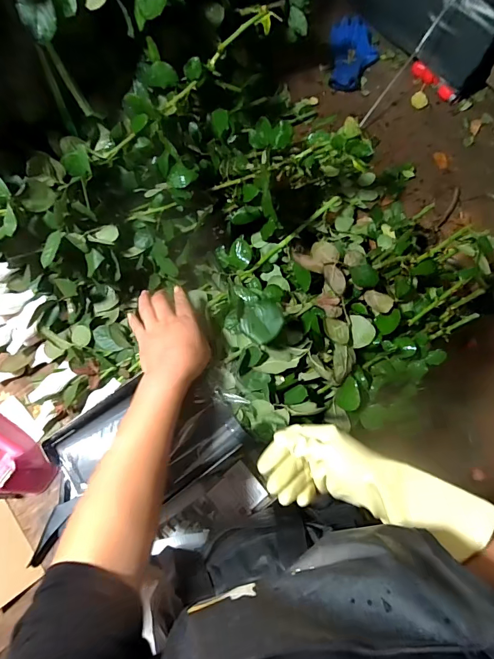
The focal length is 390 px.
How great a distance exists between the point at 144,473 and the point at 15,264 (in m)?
0.382

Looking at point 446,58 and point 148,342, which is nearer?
point 148,342

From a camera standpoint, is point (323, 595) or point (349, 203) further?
point (349, 203)

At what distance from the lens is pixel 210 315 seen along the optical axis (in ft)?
1.893

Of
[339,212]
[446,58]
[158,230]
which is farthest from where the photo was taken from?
[446,58]

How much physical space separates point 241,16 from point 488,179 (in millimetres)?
582

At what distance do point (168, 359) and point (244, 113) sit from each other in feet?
1.879

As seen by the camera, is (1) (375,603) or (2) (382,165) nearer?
(1) (375,603)

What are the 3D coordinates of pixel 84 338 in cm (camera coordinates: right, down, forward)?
(-26.4, 1.4, 62.8)

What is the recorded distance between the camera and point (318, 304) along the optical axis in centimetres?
56.2

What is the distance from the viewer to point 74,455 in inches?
19.63

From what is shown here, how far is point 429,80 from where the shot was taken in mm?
865

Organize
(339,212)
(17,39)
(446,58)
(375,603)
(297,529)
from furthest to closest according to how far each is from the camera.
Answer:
(446,58)
(339,212)
(17,39)
(297,529)
(375,603)

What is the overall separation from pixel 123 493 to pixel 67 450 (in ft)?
0.592

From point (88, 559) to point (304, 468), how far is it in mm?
249

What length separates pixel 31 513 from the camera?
0.614 metres

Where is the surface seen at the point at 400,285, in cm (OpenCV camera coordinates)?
(24.0, -6.9, 60.5)

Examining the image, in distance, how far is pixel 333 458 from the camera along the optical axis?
446mm

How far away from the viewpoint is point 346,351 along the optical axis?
548mm

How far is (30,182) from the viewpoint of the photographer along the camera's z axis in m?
0.532

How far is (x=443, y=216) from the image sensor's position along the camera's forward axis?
0.773 meters

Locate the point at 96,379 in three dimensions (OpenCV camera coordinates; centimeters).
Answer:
(-23.7, 7.8, 61.0)

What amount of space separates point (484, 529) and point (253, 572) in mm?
228
